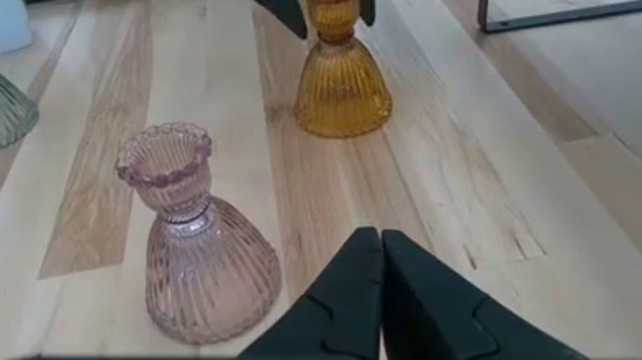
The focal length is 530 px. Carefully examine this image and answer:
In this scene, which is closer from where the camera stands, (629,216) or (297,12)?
(629,216)

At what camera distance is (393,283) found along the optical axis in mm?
84

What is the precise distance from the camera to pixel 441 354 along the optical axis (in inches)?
2.49

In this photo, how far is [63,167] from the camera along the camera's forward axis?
35.6 cm

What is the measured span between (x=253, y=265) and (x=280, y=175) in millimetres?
84

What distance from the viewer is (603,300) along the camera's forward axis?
9.52 inches

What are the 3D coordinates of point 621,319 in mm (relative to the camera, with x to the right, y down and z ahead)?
(132, 62, 233)

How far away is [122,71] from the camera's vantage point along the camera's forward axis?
44.3 centimetres

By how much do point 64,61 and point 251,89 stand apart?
0.613ft

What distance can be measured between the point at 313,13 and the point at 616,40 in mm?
246

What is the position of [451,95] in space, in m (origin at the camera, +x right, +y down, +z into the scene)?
(0.091, -0.059, 0.369)

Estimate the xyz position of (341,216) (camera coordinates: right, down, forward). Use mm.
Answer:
(11, 20, 297)

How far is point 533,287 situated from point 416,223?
0.218 ft

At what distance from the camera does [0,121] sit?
1.240 ft

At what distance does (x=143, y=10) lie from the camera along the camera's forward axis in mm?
527

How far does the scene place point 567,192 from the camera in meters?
0.291

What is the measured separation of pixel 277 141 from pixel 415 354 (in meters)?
0.285

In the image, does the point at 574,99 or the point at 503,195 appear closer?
the point at 503,195

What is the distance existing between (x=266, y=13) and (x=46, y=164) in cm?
23.8

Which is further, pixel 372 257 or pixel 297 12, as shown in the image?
pixel 297 12

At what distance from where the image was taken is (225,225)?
246mm

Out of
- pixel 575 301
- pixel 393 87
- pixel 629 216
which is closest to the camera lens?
pixel 575 301

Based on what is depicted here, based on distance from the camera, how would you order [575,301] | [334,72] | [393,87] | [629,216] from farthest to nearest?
[393,87] > [334,72] > [629,216] > [575,301]
